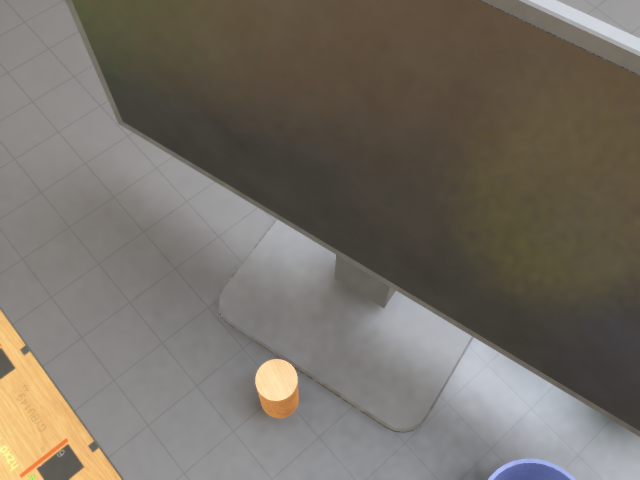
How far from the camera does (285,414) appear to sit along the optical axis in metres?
0.580

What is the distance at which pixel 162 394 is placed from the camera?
1.962ft

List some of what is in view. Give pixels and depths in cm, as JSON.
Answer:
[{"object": "cylinder", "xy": [277, 388], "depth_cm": 53.3}]

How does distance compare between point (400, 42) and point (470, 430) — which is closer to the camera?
point (400, 42)

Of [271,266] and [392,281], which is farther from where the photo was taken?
[271,266]

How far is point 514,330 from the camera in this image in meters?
0.483

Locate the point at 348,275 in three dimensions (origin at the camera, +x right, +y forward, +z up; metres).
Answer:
(0.026, 0.612, -0.032)

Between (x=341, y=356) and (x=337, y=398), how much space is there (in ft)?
0.121

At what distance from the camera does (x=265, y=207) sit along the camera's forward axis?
573 mm

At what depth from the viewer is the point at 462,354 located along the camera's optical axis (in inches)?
23.95

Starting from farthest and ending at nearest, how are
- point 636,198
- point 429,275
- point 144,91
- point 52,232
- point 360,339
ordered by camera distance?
point 52,232 → point 360,339 → point 144,91 → point 429,275 → point 636,198

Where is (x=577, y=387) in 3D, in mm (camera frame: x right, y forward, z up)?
(189, 496, -108)

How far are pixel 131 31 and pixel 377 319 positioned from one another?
0.324 metres

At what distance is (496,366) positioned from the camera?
0.613m

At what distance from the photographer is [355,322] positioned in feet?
2.031

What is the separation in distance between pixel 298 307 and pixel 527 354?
8.45 inches

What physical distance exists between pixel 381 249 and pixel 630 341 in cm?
18.0

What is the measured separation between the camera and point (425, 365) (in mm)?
602
